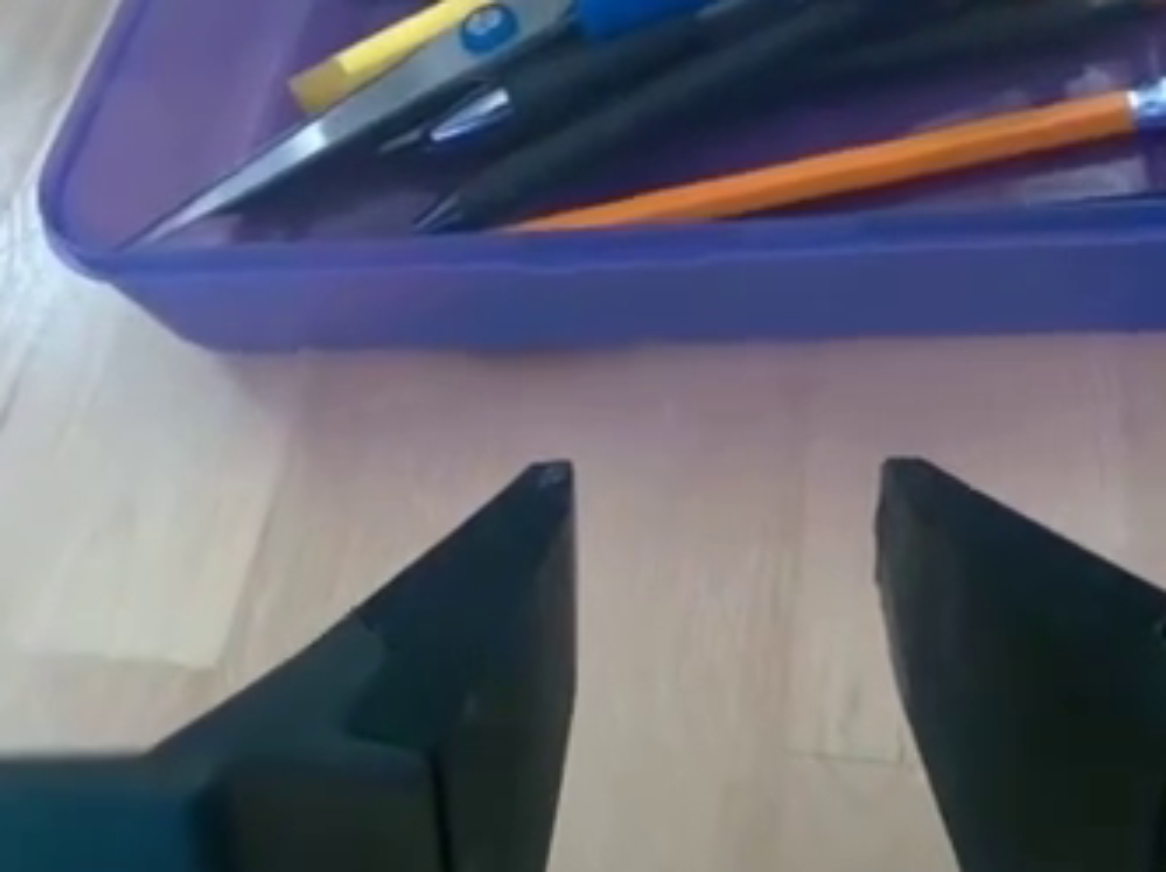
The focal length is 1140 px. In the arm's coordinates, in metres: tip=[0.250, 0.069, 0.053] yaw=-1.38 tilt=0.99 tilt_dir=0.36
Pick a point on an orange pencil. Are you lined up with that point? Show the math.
Orange pencil: pixel (915, 155)
Spot straight below the gripper: (820, 710)
Error right in the picture ~ 0.026 m
Error up in the picture ~ 0.088 m
Picture right, in the arm's axes = (cos(yaw), sin(yaw)) = (cos(-1.38), sin(-1.38)) = (0.190, -0.982)
Picture up, in the arm's axes = (-sin(yaw), cos(yaw)) = (0.982, 0.190)
Move = error right * picture right + error up * picture up = 0.026 * (0.190, -0.982) + 0.088 * (0.982, 0.190) = (0.091, -0.009) m
Goal = tip + move = (0.250, 0.069) + (0.091, -0.009) = (0.341, 0.060) m
Distance to move = sqrt(0.091**2 + (-0.009)**2) = 0.091 m
Lined up (within 0.02 m)? 0.091 >= 0.02, so no
